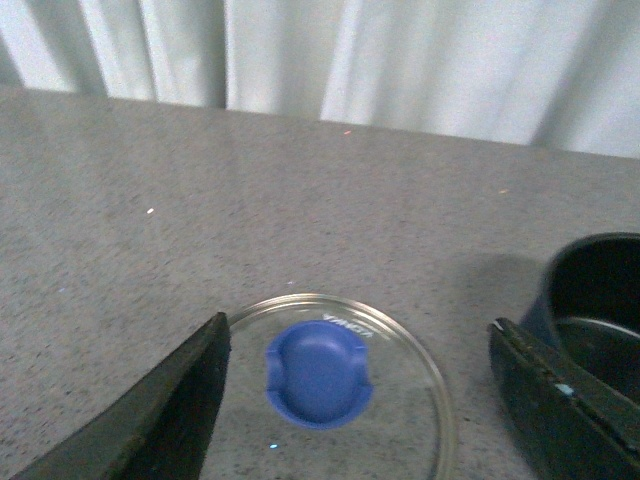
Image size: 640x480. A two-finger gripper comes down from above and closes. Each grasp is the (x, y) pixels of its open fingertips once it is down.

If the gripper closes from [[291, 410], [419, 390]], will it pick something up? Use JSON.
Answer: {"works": false, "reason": "finger_hits_object"}

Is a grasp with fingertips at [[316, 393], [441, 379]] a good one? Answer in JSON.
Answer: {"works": false, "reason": "finger_hits_object"}

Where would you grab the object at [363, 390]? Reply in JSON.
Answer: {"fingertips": [[245, 388], [387, 404]]}

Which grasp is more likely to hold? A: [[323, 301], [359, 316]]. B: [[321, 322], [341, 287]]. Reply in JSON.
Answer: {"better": "B", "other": "too_narrow"}

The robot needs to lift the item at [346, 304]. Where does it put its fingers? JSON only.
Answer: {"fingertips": [[336, 324], [346, 294]]}

